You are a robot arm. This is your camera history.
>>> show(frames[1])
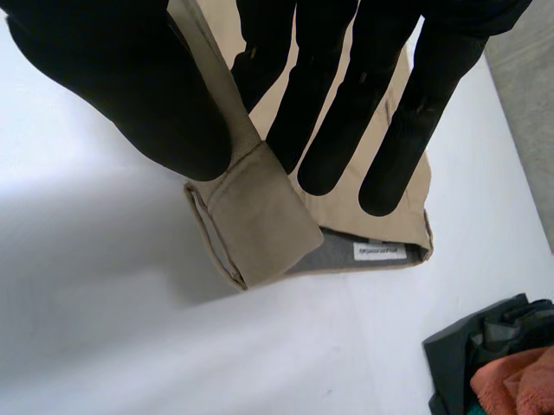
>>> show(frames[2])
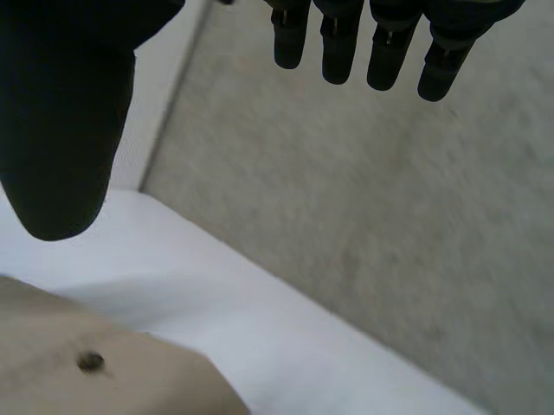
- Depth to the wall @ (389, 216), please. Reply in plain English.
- Estimated at 0.622 m.
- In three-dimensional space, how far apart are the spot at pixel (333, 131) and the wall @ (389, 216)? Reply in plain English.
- Looks like 0.201 m.
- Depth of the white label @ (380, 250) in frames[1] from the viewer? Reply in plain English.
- It's 0.355 m away.
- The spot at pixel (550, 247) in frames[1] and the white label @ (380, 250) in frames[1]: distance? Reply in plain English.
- My estimate is 0.497 m.
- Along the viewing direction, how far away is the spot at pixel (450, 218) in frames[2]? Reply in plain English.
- About 0.574 m.
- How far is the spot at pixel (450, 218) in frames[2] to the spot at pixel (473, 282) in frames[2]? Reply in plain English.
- Somewhere around 0.111 m.
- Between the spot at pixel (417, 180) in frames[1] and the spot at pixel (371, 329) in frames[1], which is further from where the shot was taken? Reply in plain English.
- The spot at pixel (417, 180) in frames[1] is farther.
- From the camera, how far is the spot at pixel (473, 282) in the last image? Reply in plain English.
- It's about 0.553 m away.
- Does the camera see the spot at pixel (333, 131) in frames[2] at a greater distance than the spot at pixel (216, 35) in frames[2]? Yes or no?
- no
